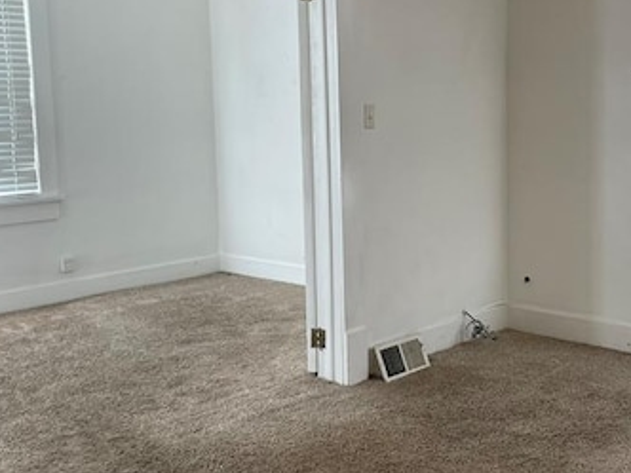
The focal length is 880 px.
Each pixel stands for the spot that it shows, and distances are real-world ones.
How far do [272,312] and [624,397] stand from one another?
245 cm

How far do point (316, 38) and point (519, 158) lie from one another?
150cm

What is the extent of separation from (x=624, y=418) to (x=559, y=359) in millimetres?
823

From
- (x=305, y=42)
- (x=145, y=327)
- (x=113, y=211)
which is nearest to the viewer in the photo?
(x=305, y=42)

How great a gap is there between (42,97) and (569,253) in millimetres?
3634

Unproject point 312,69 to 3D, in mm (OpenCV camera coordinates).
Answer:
(-11, -795, 4194)

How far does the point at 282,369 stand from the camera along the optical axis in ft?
15.0

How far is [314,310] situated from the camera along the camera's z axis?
438 centimetres

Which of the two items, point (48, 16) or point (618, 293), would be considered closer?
point (618, 293)

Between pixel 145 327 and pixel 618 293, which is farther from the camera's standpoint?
pixel 145 327

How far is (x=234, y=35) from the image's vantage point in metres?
6.82

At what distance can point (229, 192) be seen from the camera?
7.05 m

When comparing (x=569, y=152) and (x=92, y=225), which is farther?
(x=92, y=225)

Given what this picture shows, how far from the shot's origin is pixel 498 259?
506 cm

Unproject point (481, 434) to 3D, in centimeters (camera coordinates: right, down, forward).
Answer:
(68, 81, 361)

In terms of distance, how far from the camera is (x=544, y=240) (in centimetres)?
490

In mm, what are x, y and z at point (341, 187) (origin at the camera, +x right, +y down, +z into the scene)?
(124, -234, 4174)

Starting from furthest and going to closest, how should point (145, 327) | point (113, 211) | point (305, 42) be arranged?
1. point (113, 211)
2. point (145, 327)
3. point (305, 42)

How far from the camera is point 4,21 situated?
19.5ft

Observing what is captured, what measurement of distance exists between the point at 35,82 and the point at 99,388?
101 inches

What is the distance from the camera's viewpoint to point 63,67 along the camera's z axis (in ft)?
20.4

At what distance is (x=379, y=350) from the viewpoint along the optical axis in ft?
14.3

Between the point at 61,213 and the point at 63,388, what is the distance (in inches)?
84.0
